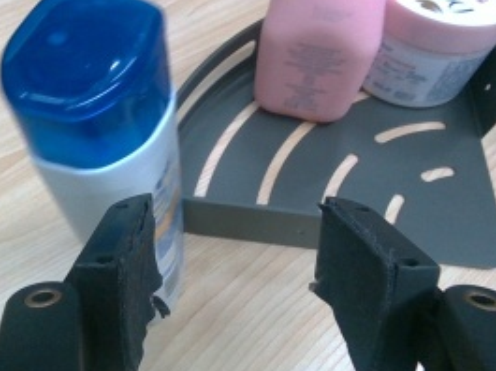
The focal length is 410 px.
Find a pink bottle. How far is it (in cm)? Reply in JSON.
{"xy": [319, 51], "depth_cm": 23.5}
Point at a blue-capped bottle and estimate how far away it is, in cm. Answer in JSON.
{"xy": [103, 132], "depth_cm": 9.0}
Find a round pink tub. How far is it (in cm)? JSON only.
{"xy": [450, 38], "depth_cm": 24.6}
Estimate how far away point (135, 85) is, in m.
0.089
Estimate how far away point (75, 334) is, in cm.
6.3
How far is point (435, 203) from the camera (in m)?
0.262
